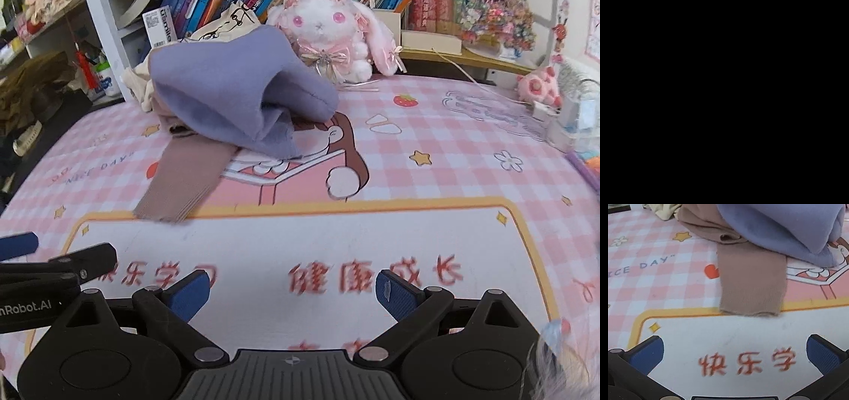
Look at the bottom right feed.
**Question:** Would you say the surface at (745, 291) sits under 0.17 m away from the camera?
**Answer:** No

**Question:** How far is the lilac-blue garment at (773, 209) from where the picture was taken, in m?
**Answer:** Approximately 0.273 m.

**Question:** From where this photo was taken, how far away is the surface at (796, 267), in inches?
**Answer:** It's 12.6 in away.

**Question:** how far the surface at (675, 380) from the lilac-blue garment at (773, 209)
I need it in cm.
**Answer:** ~24.2 cm

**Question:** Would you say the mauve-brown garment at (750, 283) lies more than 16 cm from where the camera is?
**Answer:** Yes

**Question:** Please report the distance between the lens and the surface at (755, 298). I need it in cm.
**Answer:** About 27.3 cm from the camera.

